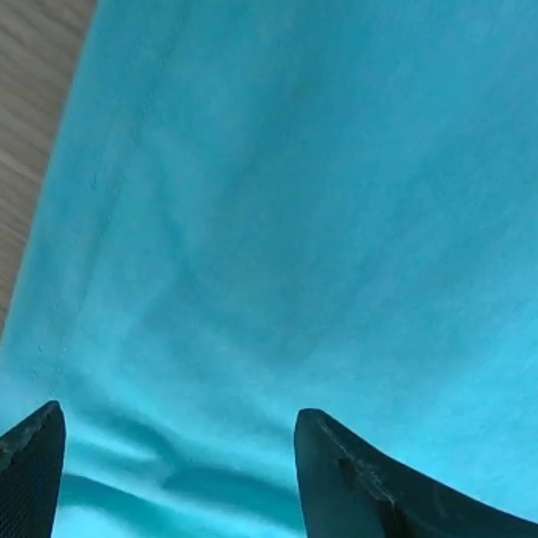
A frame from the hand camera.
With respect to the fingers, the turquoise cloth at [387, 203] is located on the right.
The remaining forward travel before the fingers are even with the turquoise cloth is 1.4 inches.
